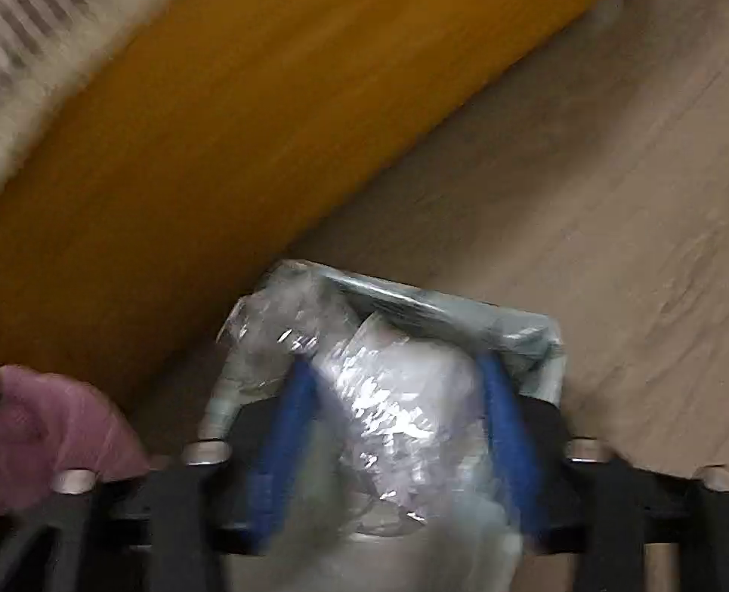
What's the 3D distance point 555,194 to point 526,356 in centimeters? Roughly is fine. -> 29 centimeters
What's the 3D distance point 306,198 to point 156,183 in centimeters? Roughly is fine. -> 17 centimeters
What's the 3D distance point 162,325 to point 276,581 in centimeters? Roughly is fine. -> 28 centimeters
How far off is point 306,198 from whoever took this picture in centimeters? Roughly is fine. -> 46 centimeters
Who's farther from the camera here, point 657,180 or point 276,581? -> point 657,180
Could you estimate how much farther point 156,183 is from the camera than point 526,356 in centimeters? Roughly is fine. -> 5 centimeters
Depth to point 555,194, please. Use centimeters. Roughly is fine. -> 50 centimeters
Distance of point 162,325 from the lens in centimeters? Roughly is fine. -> 46 centimeters
